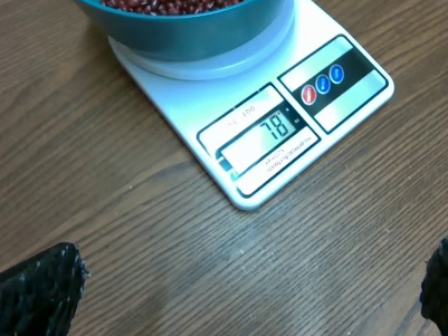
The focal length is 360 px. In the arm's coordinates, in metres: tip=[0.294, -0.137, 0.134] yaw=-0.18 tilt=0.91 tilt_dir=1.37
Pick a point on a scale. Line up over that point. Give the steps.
Scale: at (260, 105)
Spot straight below the gripper: (252, 292)
Gap right in the image ≈ 0.003 m
Gap up in the image ≈ 0.121 m
Image right, in the arm's axes = (cos(yaw), sin(yaw)) = (cos(-0.18), sin(-0.18)) = (0.984, -0.179)
Image up, in the arm's axes = (-sin(yaw), cos(yaw)) = (0.179, 0.984)
Move = gap right * image right + gap up * image up = 0.003 * (0.984, -0.179) + 0.121 * (0.179, 0.984) = (0.025, 0.119) m
Goal = tip + move = (0.294, -0.137) + (0.025, 0.119) = (0.319, -0.018) m
Length of the move = sqrt(0.025^2 + 0.119^2) = 0.122 m
Lined up already (within 0.02 m)? 0.122 >= 0.02, so no
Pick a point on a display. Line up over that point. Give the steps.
Display: at (273, 128)
Spot straight below the gripper: (252, 292)
Gap right in the image ≈ 0.013 m
Gap up in the image ≈ 0.104 m
Image right, in the arm's axes = (cos(yaw), sin(yaw)) = (cos(-0.18), sin(-0.18)) = (0.984, -0.179)
Image up, in the arm's axes = (-sin(yaw), cos(yaw)) = (0.179, 0.984)
Move = gap right * image right + gap up * image up = 0.013 * (0.984, -0.179) + 0.104 * (0.179, 0.984) = (0.031, 0.100) m
Goal = tip + move = (0.294, -0.137) + (0.031, 0.100) = (0.325, -0.037) m
Length of the move = sqrt(0.031^2 + 0.100^2) = 0.105 m
Lined up already (within 0.02 m)? 0.105 >= 0.02, so no
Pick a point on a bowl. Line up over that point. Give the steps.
Bowl: at (181, 38)
Spot straight below the gripper: (252, 292)
Gap right in the image ≈ -0.042 m
Gap up in the image ≈ 0.125 m
Image right, in the arm's axes = (cos(yaw), sin(yaw)) = (cos(-0.18), sin(-0.18)) = (0.984, -0.179)
Image up, in the arm's axes = (-sin(yaw), cos(yaw)) = (0.179, 0.984)
Move = gap right * image right + gap up * image up = -0.042 * (0.984, -0.179) + 0.125 * (0.179, 0.984) = (-0.019, 0.131) m
Goal = tip + move = (0.294, -0.137) + (-0.019, 0.131) = (0.275, -0.006) m
Length of the move = sqrt((-0.019)^2 + 0.131^2) = 0.132 m
Lined up already (within 0.02 m)? 0.132 >= 0.02, so no
